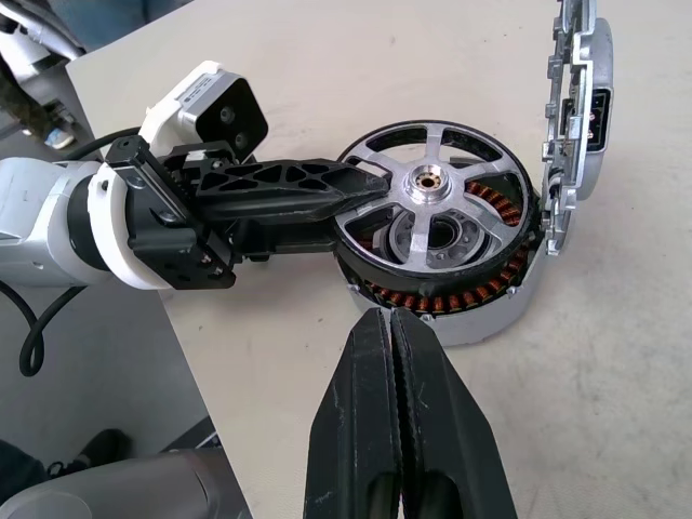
Query: Which sits in front relative to the camera, the spoked rotor at 431,211 or the lid at 577,120?
Result: The lid is the nearer one.
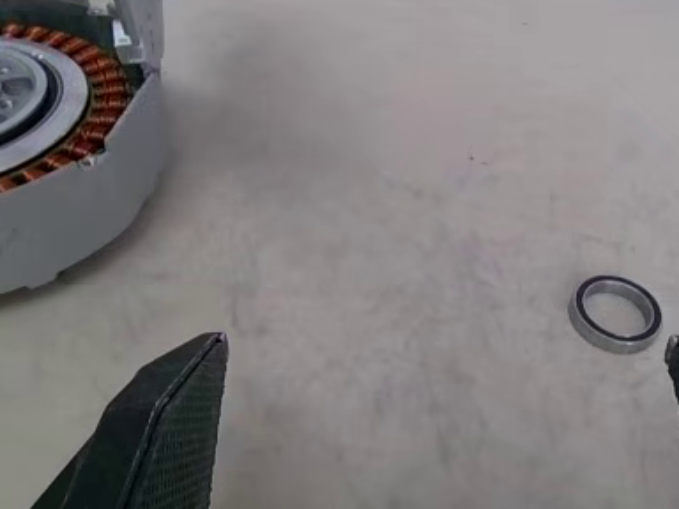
Query: Which sits in front relative to the camera, the surface at 52,495 or the surface at 15,32?
Result: The surface at 52,495 is the nearer one.
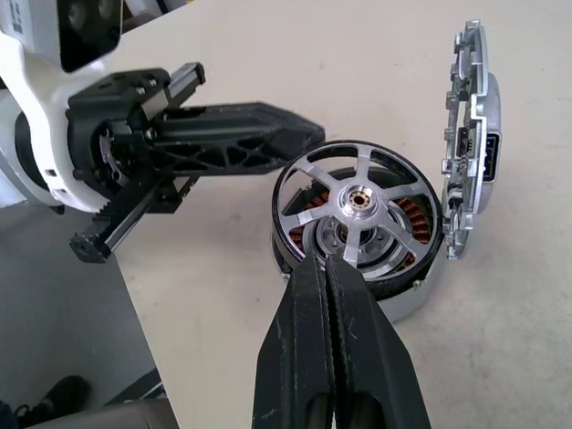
Query: Which sits in front relative to the camera, the surface at 240,245 or the surface at 541,255?
Result: The surface at 541,255 is the nearer one.
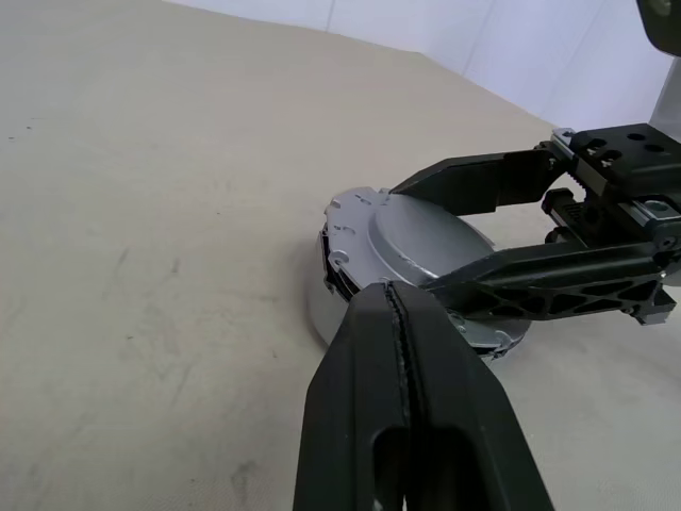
Query: Which sits in front relative to the camera, the motor housing at 318,317 or the surface at 578,281?
Result: The surface at 578,281 is the nearer one.
